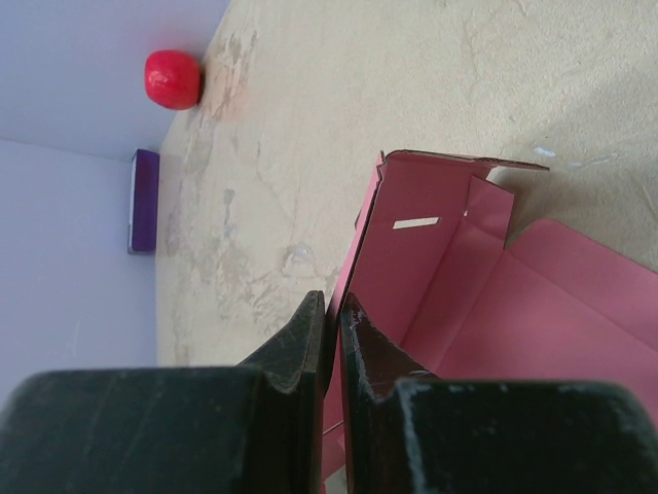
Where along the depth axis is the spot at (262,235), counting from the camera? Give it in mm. Close to 375 millimetres.
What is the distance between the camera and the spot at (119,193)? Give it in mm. It's roughly 760 millimetres from the lens.
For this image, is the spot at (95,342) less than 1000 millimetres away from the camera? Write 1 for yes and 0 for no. 1
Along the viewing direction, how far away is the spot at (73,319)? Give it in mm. 660 millimetres from the camera.
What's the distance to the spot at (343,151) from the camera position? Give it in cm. Around 28 centimetres.
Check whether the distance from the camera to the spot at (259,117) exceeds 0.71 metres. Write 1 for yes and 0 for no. 0
